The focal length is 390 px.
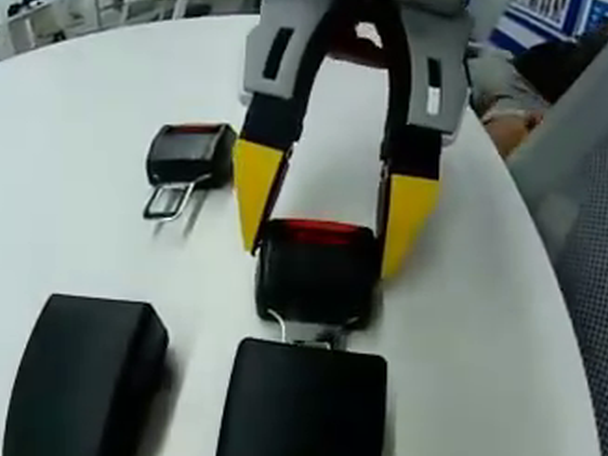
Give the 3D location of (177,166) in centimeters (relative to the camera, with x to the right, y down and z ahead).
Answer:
(-7.4, -3.9, 22.6)

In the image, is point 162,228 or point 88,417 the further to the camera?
point 162,228

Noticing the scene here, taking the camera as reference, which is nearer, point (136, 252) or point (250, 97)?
point (250, 97)

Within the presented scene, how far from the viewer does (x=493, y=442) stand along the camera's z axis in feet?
0.44

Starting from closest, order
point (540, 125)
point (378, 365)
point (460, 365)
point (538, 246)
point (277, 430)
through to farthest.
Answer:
point (277, 430) → point (378, 365) → point (460, 365) → point (538, 246) → point (540, 125)

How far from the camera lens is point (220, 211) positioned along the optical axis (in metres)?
0.22

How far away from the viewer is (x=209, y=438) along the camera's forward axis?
0.421 ft

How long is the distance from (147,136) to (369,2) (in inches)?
7.58

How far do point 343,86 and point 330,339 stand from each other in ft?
0.93

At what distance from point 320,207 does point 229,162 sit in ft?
0.21

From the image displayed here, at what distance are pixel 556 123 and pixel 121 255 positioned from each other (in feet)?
1.06

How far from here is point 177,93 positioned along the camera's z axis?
346mm

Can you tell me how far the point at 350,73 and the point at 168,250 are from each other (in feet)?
0.98

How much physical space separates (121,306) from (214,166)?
11.7 cm

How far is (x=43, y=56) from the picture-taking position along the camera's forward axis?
0.53 m

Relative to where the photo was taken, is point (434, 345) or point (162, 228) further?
point (162, 228)

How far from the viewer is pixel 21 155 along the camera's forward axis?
0.908 ft

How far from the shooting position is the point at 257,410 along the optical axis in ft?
0.35

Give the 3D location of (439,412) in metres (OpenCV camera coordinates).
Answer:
(0.058, 0.073, 0.143)

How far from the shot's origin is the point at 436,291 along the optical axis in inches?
7.51

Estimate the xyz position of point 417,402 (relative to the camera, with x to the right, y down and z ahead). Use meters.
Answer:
(0.048, 0.069, 0.146)

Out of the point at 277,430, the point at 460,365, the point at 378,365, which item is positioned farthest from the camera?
the point at 460,365

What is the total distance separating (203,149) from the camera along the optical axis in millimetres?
229
